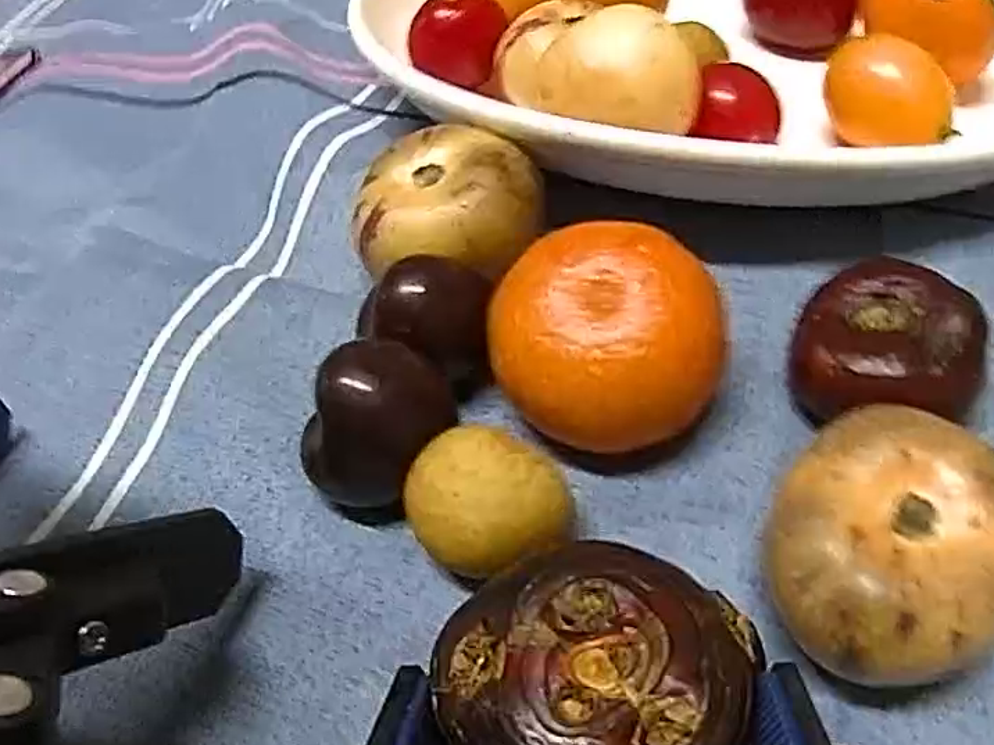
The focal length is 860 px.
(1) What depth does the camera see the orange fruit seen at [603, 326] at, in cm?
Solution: Estimated at 14.7cm.
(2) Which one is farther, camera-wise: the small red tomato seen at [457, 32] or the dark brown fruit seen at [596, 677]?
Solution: Farther: the small red tomato
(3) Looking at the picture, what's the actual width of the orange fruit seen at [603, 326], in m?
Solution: That'd be about 0.043m.
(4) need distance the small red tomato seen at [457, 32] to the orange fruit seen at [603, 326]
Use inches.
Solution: About 5.0in, straight-line.
